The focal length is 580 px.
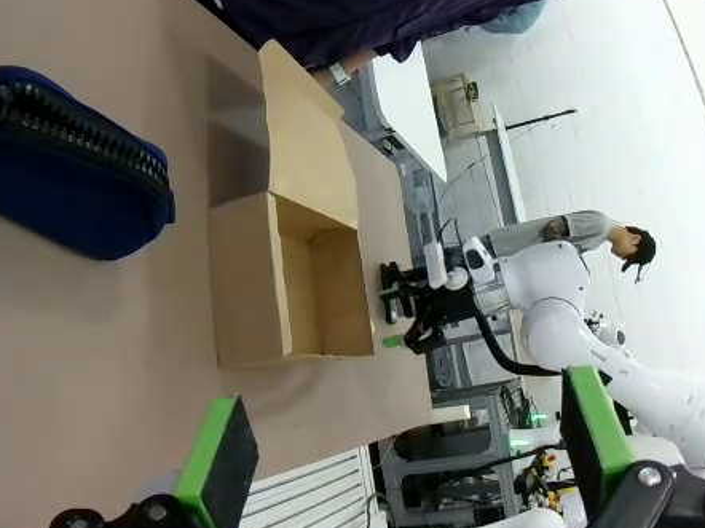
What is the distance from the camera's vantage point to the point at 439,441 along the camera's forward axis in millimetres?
2530

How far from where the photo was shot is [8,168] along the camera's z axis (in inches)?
14.32

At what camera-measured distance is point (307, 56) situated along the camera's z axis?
35.14 inches

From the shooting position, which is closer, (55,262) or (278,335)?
(55,262)

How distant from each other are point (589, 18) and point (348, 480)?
179.24 inches

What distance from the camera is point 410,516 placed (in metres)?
2.68

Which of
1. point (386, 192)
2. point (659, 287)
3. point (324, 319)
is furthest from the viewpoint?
point (659, 287)

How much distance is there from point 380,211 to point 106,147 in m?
0.82

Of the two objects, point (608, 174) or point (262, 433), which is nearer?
point (262, 433)

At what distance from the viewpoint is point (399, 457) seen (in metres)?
2.51

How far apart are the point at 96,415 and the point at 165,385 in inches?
3.78

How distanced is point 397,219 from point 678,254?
3349mm

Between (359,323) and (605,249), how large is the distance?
371.2 centimetres

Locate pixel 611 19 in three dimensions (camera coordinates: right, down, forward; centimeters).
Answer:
(216.9, -204.9, 423.1)

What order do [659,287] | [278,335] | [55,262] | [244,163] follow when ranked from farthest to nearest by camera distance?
[659,287] > [244,163] > [278,335] > [55,262]

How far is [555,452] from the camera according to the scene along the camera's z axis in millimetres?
2816

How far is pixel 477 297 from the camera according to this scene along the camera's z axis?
2.917 ft

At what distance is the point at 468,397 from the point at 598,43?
3242 mm

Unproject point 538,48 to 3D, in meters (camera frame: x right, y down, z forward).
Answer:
(1.567, -1.827, 4.506)

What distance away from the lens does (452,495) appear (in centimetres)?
274.5

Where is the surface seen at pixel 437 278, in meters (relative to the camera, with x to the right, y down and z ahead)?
(0.130, 0.022, 0.877)

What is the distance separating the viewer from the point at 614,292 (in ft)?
12.91
